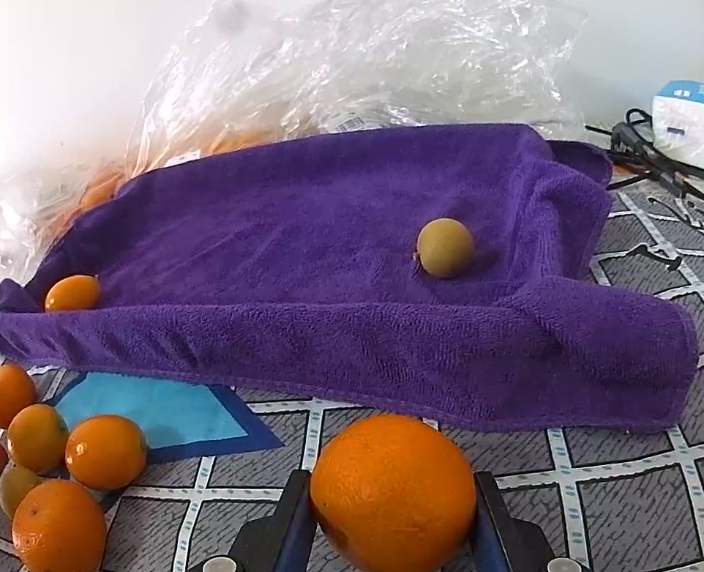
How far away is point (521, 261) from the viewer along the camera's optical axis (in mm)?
184

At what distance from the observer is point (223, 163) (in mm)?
360

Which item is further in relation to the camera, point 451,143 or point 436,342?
point 451,143

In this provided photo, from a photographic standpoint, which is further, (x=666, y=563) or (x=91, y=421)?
(x=91, y=421)

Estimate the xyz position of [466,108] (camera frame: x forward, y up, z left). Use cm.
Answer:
(37.0, 16.0, -9.6)

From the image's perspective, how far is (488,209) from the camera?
25.4 cm

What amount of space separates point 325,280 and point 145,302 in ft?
0.388

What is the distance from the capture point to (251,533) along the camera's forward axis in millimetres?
80

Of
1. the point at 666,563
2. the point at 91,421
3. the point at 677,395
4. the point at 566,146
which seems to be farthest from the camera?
the point at 566,146

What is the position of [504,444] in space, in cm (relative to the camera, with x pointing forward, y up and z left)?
(13.5, -5.1, -5.0)

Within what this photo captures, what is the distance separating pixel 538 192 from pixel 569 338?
0.294 feet

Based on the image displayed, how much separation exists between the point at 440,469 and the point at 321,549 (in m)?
0.054

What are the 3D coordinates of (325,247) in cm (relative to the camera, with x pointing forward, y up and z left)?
(25.4, 2.2, 1.5)

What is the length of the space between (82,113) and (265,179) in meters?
0.347

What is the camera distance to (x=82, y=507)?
4.97 inches

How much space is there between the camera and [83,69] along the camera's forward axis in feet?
1.476

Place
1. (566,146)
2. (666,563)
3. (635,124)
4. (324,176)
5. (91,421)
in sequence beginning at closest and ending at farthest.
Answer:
1. (666,563)
2. (91,421)
3. (566,146)
4. (324,176)
5. (635,124)

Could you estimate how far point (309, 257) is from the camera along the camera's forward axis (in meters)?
0.248

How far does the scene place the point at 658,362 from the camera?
114 mm

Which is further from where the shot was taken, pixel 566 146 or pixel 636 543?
pixel 566 146

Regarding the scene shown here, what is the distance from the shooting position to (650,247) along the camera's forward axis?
195 mm

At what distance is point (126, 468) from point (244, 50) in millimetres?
396

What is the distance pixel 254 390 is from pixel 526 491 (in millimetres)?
114
